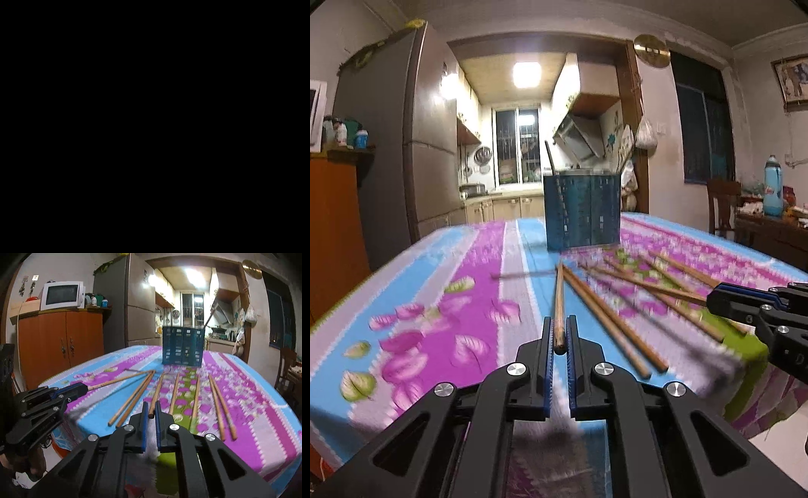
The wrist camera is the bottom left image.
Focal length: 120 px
I want to know how far point x=147, y=326 is from the camera. Give it in centimeters.
About 124.2 cm
Which of the grey fridge at x=117, y=300 and the holder at x=183, y=345 is at the front, depth-wise?
The holder
The orange cabinet at x=60, y=341 is how far from point x=147, y=326, in centimeters?
About 93.5 cm
Between the orange cabinet at x=60, y=341 and point x=150, y=442, what's closest to the camera?
Point x=150, y=442
Quick one: depth of point x=131, y=337, in centimeters?
About 104.2 cm
What's the z-distance of point x=242, y=405 from the camera, in centimeters?
About 17.5 cm
How far is the grey fridge at x=117, y=300 located from point x=150, y=442, in centimeters?
About 120.5 cm
So how far away from us is point x=83, y=293 in this picture, in centimeters?
About 69.1 cm
